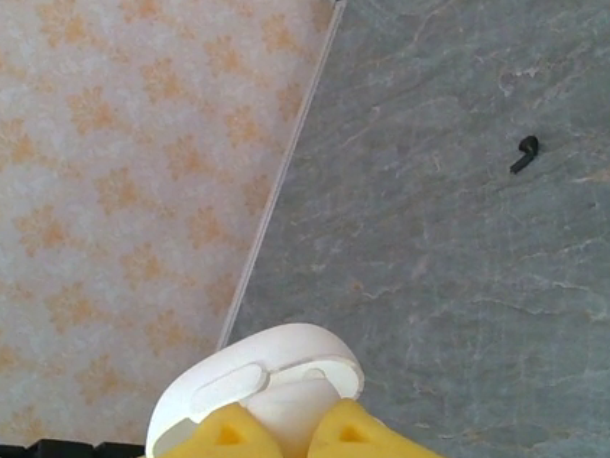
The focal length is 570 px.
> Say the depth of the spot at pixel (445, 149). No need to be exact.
0.52 metres
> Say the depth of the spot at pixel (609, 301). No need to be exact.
0.37 metres
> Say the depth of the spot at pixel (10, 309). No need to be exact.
0.60 metres
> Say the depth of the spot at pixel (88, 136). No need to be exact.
0.63 metres
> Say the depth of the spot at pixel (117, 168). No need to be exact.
0.65 metres
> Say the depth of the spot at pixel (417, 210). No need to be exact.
0.52 metres
